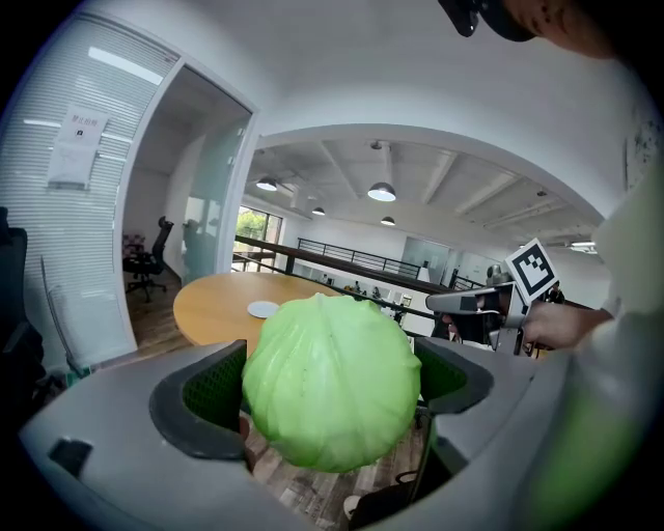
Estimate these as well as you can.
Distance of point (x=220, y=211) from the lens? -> 1.34 m.
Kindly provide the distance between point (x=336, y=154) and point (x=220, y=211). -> 3.73 m.
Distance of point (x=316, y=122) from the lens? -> 1.17 m.
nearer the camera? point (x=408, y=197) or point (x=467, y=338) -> Point (x=467, y=338).
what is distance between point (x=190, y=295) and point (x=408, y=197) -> 7.02 m.
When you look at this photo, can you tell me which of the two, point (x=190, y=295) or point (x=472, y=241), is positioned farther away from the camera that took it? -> Point (x=472, y=241).
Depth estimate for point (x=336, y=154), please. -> 3.80 m.
